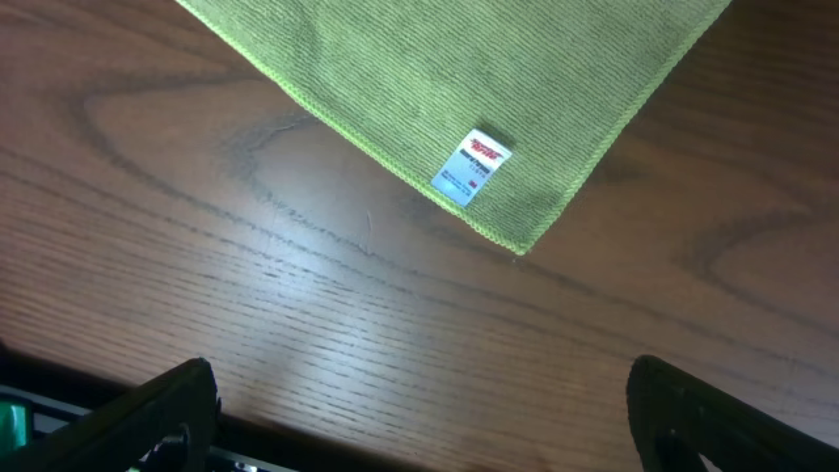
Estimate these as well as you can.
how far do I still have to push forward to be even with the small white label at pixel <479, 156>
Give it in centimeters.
Around 13.0 cm to go.

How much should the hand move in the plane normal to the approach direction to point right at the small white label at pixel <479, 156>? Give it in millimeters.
It's 30 mm right and 20 mm up in the gripper's frame.

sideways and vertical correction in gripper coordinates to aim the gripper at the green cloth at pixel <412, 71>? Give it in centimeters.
The alignment correction needed for the green cloth at pixel <412, 71> in the gripper's own frame is 0.2 cm left and 5.8 cm up.

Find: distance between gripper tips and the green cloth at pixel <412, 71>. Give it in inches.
Roughly 6.0 in.

